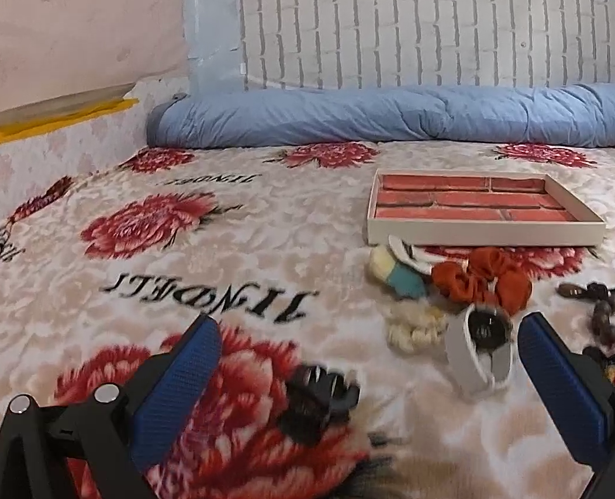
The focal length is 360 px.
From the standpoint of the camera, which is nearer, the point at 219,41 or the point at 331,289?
the point at 331,289

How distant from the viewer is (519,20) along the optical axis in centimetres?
105.2

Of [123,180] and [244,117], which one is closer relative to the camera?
[123,180]

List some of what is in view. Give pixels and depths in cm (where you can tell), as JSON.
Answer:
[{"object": "white-strap watch", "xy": [482, 350]}, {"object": "rolled blue duvet", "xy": [426, 117], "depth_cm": 95.3}, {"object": "shallow tray", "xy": [484, 239]}]

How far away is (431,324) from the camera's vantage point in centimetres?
26.9

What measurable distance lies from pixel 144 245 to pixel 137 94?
0.87 metres

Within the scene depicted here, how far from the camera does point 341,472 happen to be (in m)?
0.19

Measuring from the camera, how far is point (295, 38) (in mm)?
1312

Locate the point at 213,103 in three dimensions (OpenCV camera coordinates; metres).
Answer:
(-0.340, -0.494, 1.152)

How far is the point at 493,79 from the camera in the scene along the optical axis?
120.2 cm

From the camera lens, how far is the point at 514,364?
24.2 cm

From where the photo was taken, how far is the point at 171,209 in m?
0.63

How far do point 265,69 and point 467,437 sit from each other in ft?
5.00

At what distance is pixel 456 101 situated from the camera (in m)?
0.96

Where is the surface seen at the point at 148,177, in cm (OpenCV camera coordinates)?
(-44.6, -18.7, 91.7)

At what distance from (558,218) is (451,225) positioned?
0.697ft

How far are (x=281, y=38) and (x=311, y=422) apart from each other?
1.49 m

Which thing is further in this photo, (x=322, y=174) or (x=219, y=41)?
(x=219, y=41)
